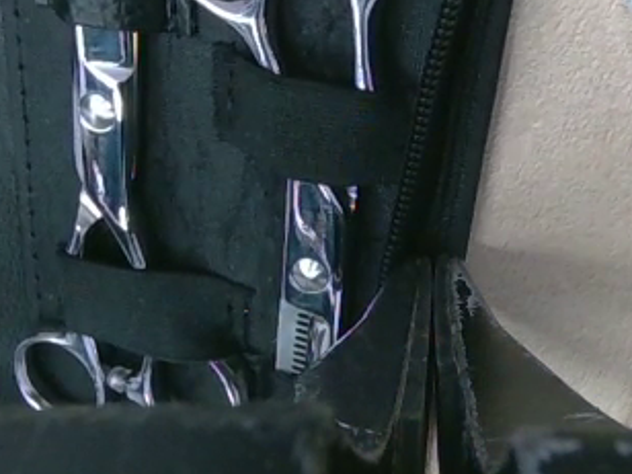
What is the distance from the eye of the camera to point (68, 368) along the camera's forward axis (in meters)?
0.20

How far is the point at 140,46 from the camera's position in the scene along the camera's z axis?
15.4 centimetres

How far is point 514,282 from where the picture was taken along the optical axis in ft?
0.50

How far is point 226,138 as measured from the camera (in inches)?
6.13

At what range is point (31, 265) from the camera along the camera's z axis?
0.19 metres

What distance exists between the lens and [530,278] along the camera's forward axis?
0.15 meters

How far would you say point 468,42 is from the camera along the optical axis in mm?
133

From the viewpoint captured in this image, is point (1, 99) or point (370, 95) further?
point (1, 99)

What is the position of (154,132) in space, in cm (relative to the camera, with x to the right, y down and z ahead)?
(-3.1, -2.1, 16.3)

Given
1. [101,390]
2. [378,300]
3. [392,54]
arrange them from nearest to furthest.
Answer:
1. [378,300]
2. [392,54]
3. [101,390]

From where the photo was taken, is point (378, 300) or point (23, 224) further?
point (23, 224)

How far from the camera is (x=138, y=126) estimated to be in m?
0.16

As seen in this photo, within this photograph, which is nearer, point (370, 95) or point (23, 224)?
point (370, 95)

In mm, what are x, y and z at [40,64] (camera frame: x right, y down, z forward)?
(-53, -34, 165)

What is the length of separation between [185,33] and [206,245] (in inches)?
1.70

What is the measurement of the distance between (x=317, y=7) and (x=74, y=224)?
73 millimetres

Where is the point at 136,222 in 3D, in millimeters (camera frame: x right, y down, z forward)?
(-36, -3, 170)

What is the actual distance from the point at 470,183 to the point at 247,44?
0.05 metres

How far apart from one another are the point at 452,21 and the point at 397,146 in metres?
0.03

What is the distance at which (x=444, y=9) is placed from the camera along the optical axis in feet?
0.42

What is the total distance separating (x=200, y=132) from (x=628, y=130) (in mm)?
80

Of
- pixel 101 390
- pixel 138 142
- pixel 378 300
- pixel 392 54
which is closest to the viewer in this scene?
pixel 378 300

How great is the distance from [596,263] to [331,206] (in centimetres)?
5.0
